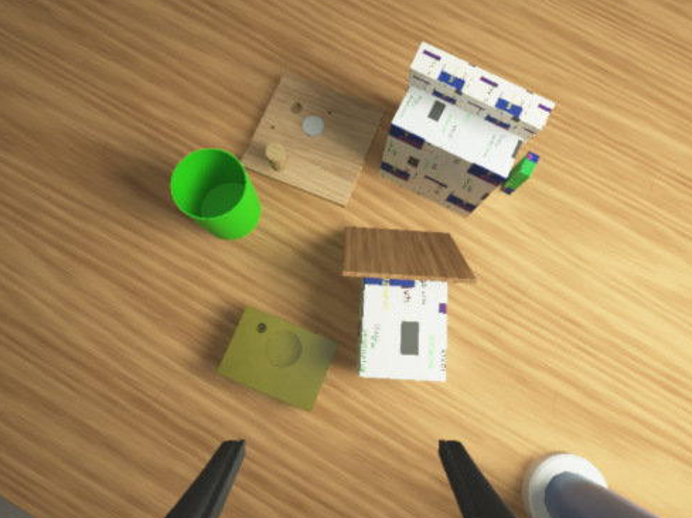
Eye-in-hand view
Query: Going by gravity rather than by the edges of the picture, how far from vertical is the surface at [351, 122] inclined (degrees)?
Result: 90
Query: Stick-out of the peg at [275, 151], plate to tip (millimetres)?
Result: 34
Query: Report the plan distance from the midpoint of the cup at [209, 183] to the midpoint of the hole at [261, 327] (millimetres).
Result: 150
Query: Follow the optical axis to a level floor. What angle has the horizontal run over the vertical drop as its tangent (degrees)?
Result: 11
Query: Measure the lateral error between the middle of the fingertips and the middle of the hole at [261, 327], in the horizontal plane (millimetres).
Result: 98
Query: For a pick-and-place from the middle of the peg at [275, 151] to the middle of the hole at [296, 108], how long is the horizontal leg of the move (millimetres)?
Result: 77
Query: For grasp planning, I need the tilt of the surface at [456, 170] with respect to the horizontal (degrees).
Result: 90
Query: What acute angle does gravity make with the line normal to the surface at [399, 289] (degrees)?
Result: 0
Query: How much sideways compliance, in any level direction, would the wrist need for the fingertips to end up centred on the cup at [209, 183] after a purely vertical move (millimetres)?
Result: 234
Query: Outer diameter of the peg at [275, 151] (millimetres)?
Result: 23
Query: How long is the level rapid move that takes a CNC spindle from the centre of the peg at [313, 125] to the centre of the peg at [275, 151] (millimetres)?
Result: 63
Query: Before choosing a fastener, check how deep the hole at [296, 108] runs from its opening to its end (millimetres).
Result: 8
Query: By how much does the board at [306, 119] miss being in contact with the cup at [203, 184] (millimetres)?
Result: 20
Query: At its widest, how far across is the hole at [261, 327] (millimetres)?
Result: 11
